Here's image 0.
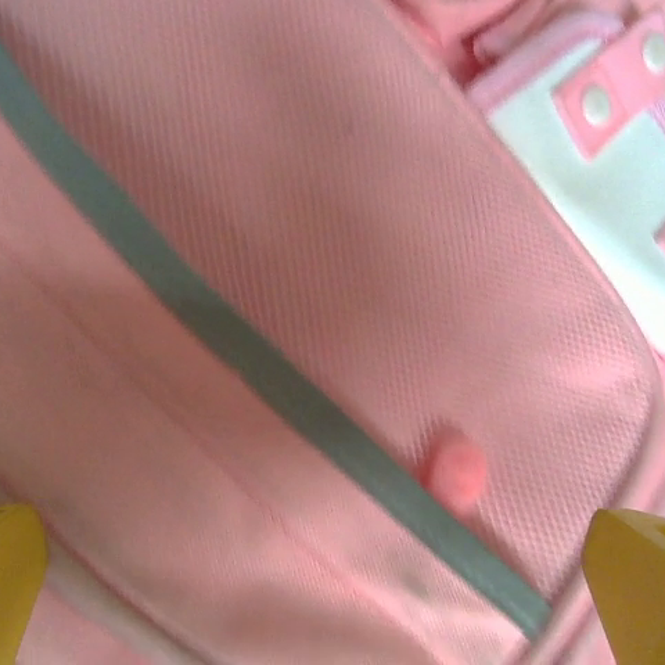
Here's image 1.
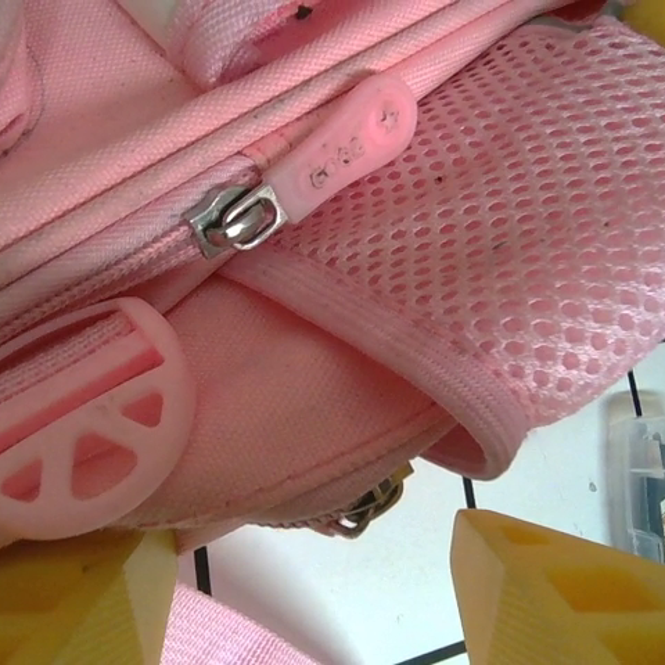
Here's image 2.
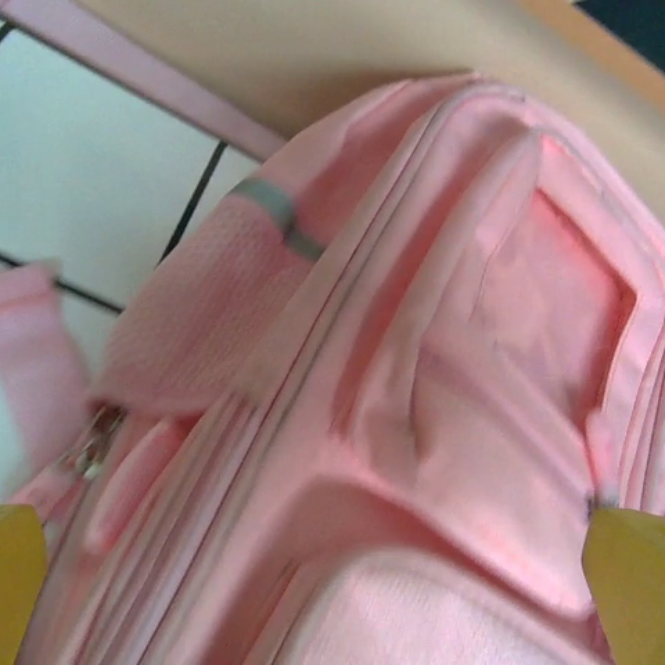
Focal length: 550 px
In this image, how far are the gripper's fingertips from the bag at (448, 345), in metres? 0.097 metres
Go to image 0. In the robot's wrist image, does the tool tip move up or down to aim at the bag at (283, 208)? up
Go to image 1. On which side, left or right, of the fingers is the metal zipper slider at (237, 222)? left
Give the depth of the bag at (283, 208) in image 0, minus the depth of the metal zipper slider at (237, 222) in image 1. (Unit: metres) 0.054 metres
